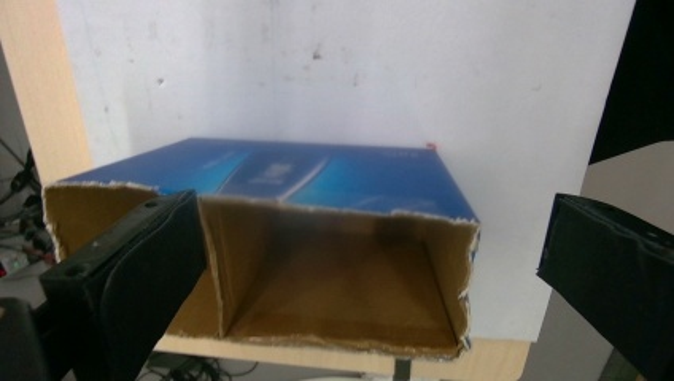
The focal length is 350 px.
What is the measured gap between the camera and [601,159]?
41.6 cm

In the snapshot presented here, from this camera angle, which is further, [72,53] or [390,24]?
[72,53]

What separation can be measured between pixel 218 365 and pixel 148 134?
1.226m

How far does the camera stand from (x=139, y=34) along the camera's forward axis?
32.0cm

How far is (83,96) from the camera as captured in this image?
1.130ft

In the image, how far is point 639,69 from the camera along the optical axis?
37.2 cm

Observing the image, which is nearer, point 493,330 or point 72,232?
point 72,232

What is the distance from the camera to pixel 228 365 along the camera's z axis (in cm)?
131.4

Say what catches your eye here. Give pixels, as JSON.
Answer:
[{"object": "box", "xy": [318, 262]}]

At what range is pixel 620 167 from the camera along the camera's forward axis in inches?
38.60

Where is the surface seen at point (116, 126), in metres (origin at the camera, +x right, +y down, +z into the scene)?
(-0.227, -0.067, 0.352)

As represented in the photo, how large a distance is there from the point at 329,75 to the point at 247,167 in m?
0.126

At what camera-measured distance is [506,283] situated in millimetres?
371

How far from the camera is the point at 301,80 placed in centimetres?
32.0

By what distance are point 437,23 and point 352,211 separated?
20.7 cm

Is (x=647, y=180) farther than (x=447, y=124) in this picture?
Yes

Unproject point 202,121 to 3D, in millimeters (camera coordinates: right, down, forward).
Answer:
(-134, -69, 342)

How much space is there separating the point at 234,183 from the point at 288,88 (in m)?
0.146
